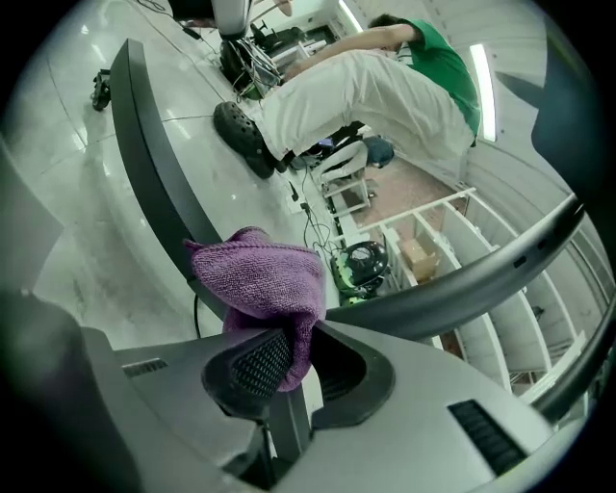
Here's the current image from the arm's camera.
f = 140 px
- What distance separates the cloth at <258, 279> from pixel <437, 241>? (Unit: inches)
- about 61.4 in
- What distance separates pixel <369, 195> from pixel <286, 236>? (Unit: inches)
- about 108.8 in
- What distance separates pixel <203, 231> from pixel <309, 347>? (Unit: inches)
- about 4.8 in
- What distance separates pixel <269, 260> from pixel <189, 135>? (Unit: inches)
- about 15.2 in
